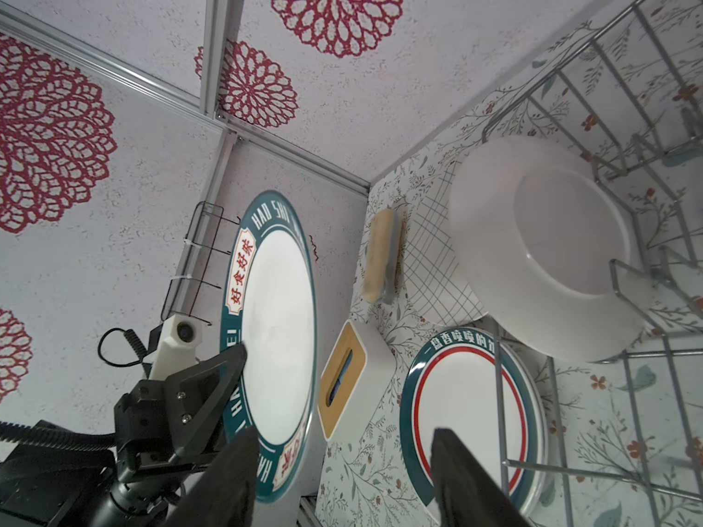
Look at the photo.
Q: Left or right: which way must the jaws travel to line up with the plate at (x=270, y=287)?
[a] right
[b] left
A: [b]
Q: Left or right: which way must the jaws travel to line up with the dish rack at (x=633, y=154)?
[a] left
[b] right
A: [b]
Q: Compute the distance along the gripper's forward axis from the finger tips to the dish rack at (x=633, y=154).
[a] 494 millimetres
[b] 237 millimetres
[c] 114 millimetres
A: [b]
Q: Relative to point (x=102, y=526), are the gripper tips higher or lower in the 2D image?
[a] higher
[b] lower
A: [a]
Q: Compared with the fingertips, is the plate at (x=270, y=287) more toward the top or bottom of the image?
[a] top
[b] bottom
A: [a]
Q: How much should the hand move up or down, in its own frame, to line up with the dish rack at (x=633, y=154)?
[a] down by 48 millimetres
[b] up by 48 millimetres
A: [b]
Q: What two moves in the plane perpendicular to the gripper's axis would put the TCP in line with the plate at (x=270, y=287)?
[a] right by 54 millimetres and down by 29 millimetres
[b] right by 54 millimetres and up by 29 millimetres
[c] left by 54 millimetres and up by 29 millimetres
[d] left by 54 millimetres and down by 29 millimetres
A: [d]
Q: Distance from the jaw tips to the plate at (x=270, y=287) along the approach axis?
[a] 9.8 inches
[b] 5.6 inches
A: [b]
